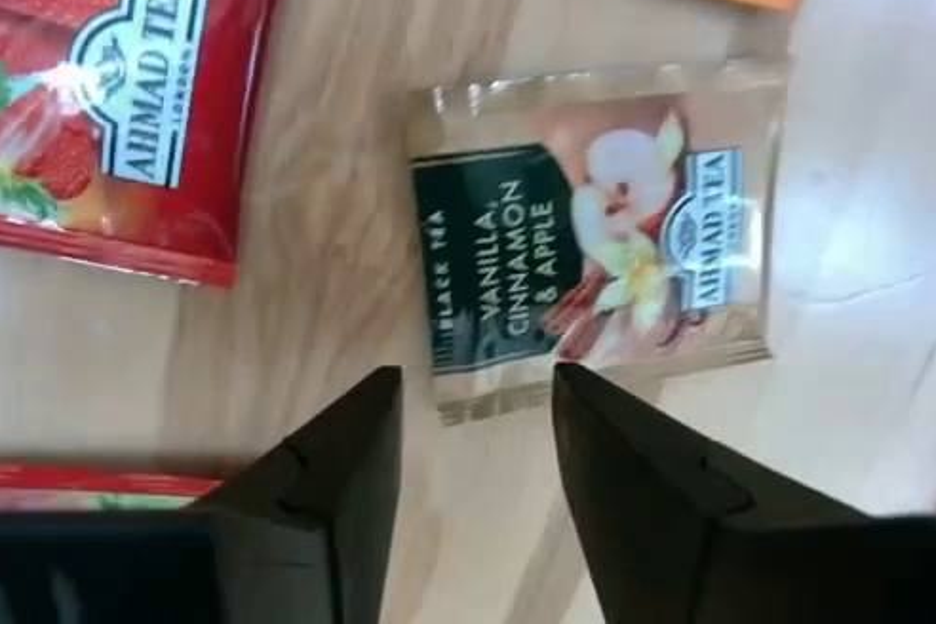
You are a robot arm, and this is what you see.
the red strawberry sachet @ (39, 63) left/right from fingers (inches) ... left by 2.8
